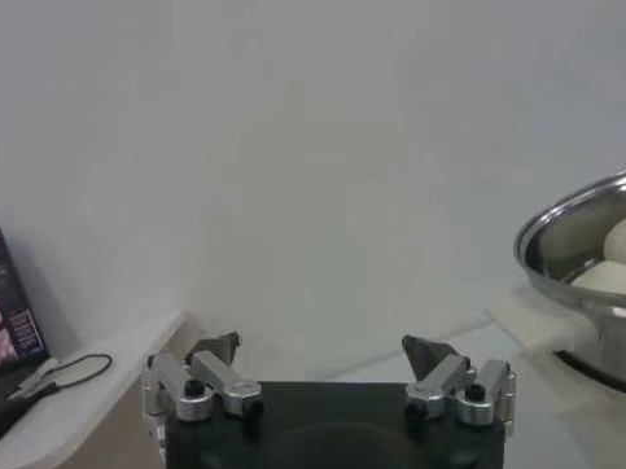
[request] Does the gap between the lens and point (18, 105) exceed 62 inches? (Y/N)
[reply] N.
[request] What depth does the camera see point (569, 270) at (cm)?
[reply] Approximately 42.7 centimeters.
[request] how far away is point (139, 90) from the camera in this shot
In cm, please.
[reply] Approximately 66.6 centimeters.
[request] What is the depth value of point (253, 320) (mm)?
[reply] Approximately 732 millimeters.
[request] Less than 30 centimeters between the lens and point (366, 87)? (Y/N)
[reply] N.
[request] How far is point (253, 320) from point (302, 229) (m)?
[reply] Approximately 0.183 meters.
